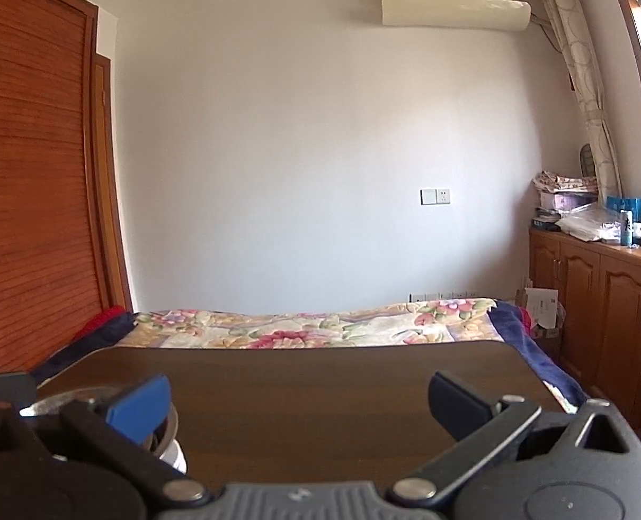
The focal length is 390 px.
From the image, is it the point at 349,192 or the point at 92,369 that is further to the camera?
the point at 349,192

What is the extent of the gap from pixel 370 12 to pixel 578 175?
5.220 ft

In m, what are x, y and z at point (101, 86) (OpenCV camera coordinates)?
(-1.389, -1.150, 2.062)

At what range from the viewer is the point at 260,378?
475mm

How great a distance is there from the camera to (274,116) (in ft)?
7.05

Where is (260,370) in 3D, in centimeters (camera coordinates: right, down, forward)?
(-7.9, 14.6, 50.3)

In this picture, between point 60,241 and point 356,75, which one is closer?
point 60,241

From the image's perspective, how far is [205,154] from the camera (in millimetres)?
2218

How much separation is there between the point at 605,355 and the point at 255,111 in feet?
7.17

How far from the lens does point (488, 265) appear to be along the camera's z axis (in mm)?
2152

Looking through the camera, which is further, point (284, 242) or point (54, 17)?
point (284, 242)

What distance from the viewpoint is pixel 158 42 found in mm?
2132

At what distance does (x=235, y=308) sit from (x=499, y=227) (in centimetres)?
165.0

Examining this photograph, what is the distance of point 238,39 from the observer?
2092mm

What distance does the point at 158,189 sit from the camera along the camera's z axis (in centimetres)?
227.7

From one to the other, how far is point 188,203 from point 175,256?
13.50 inches

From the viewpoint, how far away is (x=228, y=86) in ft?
7.03
